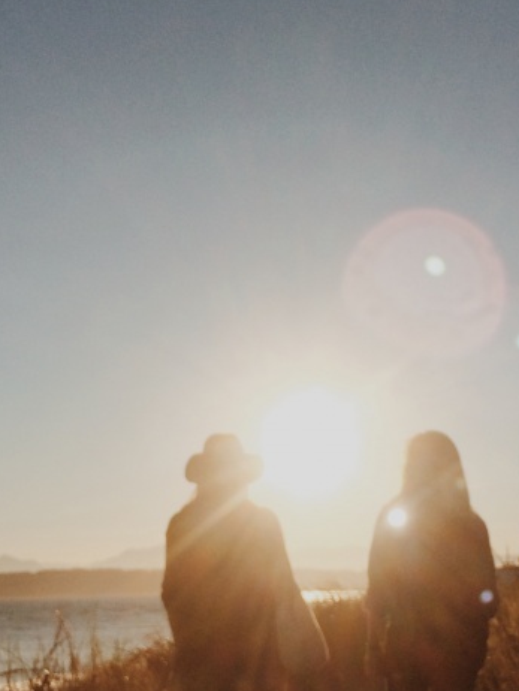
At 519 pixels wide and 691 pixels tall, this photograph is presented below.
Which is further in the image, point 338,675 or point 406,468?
point 338,675

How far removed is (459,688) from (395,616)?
49cm

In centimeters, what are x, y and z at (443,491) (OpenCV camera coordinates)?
(101, 81, 486)

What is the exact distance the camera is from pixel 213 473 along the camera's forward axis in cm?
478

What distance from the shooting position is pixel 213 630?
14.8 feet

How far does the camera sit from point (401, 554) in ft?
15.8

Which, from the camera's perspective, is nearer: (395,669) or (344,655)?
(395,669)

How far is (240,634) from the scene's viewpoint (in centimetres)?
454

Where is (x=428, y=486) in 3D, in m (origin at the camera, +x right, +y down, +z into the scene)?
(0.93, 0.79, 4.87)

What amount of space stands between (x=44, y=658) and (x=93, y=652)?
1332 mm

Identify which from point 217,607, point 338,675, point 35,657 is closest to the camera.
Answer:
point 217,607

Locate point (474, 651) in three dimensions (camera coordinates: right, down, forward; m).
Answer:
(1.14, 1.62, 4.64)

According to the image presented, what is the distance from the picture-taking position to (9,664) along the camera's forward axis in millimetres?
5835

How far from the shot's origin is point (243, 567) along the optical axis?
4.58m

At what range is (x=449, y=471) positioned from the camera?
4.89 metres

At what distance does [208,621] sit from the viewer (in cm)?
453

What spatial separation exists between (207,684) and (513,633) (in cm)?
476

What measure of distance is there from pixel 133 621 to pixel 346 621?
5302 cm

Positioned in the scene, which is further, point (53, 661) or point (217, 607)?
point (53, 661)

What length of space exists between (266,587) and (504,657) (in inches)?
162

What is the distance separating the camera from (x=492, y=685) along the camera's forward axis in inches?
314

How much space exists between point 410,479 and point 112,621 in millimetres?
66715

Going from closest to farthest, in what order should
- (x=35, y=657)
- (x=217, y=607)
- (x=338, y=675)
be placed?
(x=217, y=607), (x=35, y=657), (x=338, y=675)
